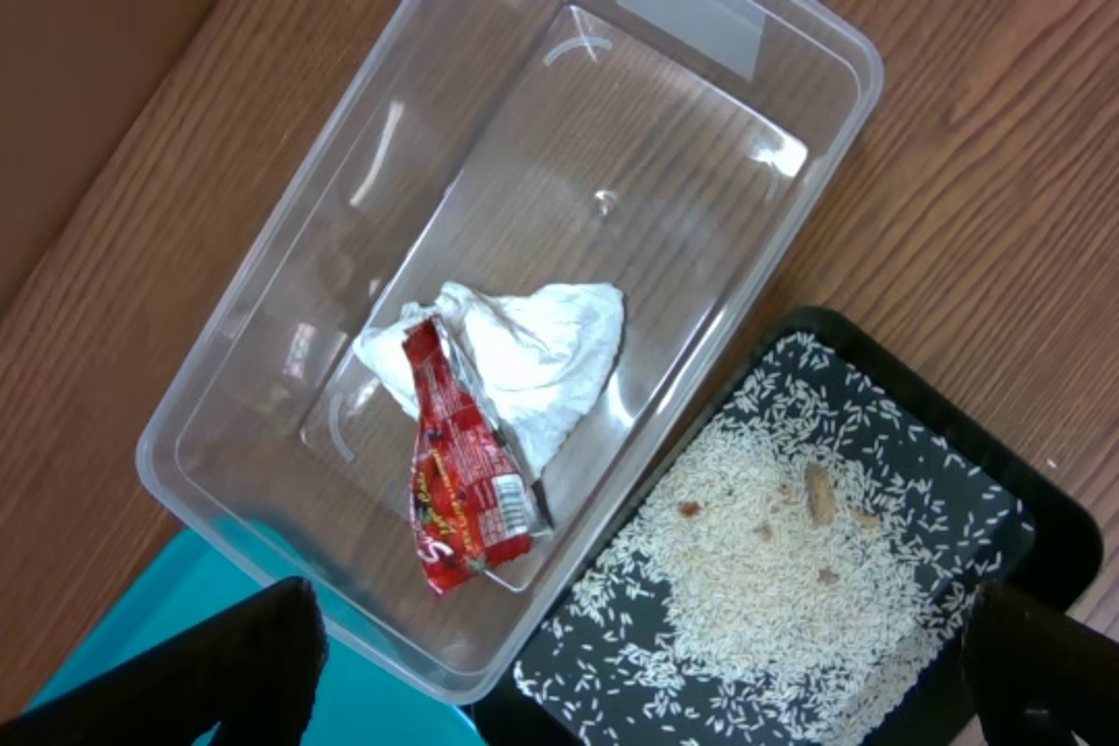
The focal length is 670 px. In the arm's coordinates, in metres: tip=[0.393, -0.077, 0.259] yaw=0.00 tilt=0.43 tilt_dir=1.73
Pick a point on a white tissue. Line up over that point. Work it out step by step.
White tissue: pixel (537, 340)
Where the gripper would land: (679, 434)
Error right in the picture ~ -0.073 m
Error up in the picture ~ 0.048 m
Picture right, in the arm's axes = (cos(yaw), sin(yaw)) = (cos(0.00), sin(0.00)) = (1.000, 0.000)
Picture up, in the arm's axes = (-sin(yaw), cos(yaw)) = (0.000, 1.000)
Move = error right * picture right + error up * picture up = -0.073 * (1.000, 0.000) + 0.048 * (0.000, 1.000) = (-0.073, 0.048) m
Target = tip + move = (0.393, -0.077) + (-0.073, 0.048) = (0.320, -0.029) m
Distance to move = sqrt((-0.073)**2 + 0.048**2) = 0.087 m
Lined up before moving (within 0.02 m)? 0.087 >= 0.02, so no
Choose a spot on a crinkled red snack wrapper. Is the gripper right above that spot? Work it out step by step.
Crinkled red snack wrapper: pixel (473, 506)
Where the gripper would land: (679, 434)
Error right in the picture ~ -0.104 m
Error up in the picture ~ -0.036 m
Picture right, in the arm's axes = (cos(yaw), sin(yaw)) = (cos(0.00), sin(0.00)) = (1.000, 0.000)
Picture up, in the arm's axes = (-sin(yaw), cos(yaw)) = (0.000, 1.000)
Move = error right * picture right + error up * picture up = -0.104 * (1.000, 0.000) + (-0.036) * (0.000, 1.000) = (-0.104, -0.036) m
Target = tip + move = (0.393, -0.077) + (-0.104, -0.036) = (0.289, -0.113) m
Distance to move = sqrt((-0.104)**2 + (-0.036)**2) = 0.110 m
Lined up (within 0.02 m)? 0.110 >= 0.02, so no
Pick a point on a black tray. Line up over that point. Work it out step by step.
Black tray: pixel (1053, 570)
Where the gripper would land: (679, 434)
Error right in the picture ~ 0.182 m
Error up in the picture ~ -0.061 m
Picture right, in the arm's axes = (cos(yaw), sin(yaw)) = (cos(0.00), sin(0.00)) = (1.000, 0.000)
Picture up, in the arm's axes = (-sin(yaw), cos(yaw)) = (0.000, 1.000)
Move = error right * picture right + error up * picture up = 0.182 * (1.000, 0.000) + (-0.061) * (0.000, 1.000) = (0.182, -0.061) m
Target = tip + move = (0.393, -0.077) + (0.182, -0.061) = (0.575, -0.138) m
Distance to move = sqrt(0.182**2 + (-0.061)**2) = 0.192 m
Lined up before moving (within 0.02 m)? 0.192 >= 0.02, so no
